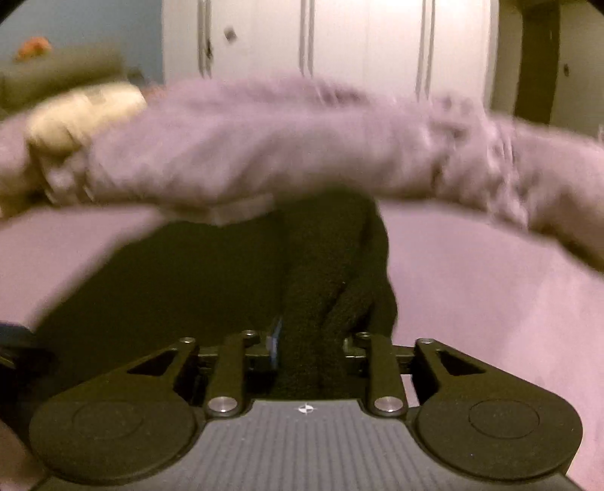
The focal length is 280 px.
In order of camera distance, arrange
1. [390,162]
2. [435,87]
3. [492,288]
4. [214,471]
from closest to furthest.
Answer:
[214,471] → [492,288] → [390,162] → [435,87]

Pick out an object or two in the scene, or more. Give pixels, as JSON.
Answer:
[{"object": "black garment", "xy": [321, 286]}]

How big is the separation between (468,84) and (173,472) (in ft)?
6.70

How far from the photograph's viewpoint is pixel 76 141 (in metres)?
0.41

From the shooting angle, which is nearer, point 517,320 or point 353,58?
point 517,320

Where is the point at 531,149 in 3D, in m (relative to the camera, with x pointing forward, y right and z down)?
(0.337, 0.376, -0.180)

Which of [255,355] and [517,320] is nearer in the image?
[255,355]

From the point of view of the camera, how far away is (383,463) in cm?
4.0

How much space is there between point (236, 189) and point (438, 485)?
1.446 feet

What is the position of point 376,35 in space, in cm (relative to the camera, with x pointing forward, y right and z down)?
(136.2, 45.2, -140.4)

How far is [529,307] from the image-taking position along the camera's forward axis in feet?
0.78

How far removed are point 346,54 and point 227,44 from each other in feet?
2.91

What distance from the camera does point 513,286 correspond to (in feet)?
0.88

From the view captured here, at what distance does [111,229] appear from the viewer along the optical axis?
386 mm

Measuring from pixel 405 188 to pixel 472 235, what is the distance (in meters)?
0.13

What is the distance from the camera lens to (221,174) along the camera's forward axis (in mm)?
418

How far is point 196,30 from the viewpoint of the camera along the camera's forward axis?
157.2cm

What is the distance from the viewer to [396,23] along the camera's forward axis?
1275 millimetres
